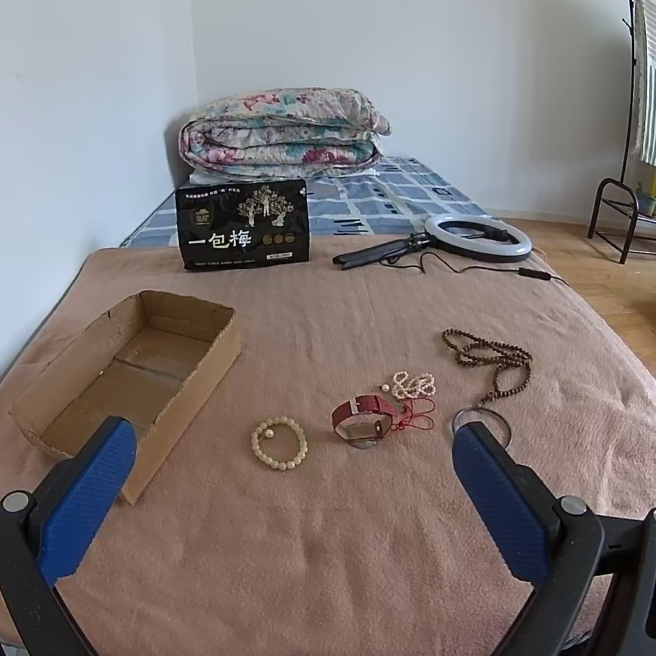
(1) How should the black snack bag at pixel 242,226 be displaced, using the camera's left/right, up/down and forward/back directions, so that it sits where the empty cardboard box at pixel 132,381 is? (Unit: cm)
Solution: 11.1 cm left, 23.7 cm down and 22.0 cm back
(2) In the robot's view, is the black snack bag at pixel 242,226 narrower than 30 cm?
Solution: Yes
